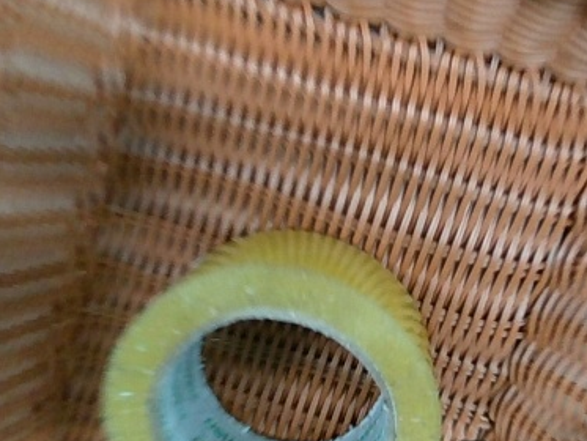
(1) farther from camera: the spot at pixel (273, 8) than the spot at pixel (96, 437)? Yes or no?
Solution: No
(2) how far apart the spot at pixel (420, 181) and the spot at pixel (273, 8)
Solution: Around 79 mm
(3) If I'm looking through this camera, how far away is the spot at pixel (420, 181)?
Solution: Around 219 mm
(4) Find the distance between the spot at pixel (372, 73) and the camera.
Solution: Around 216 mm
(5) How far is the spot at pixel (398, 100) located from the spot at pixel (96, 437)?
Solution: Around 182 mm
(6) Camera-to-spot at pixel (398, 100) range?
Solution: Around 215 mm
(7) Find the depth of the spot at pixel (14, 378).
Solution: Around 240 mm
